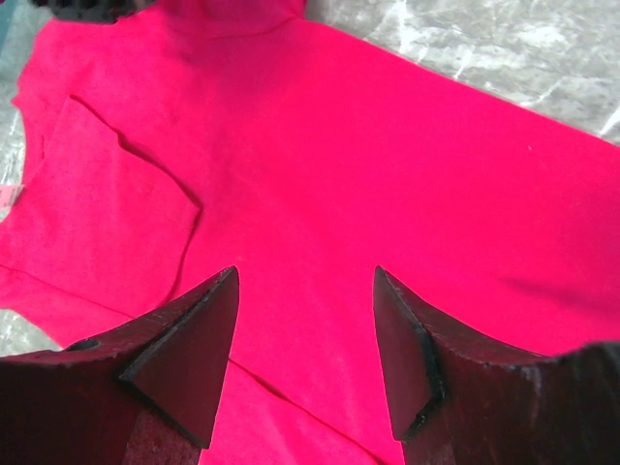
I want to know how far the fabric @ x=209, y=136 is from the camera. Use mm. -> 278 mm
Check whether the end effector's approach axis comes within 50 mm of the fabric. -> no
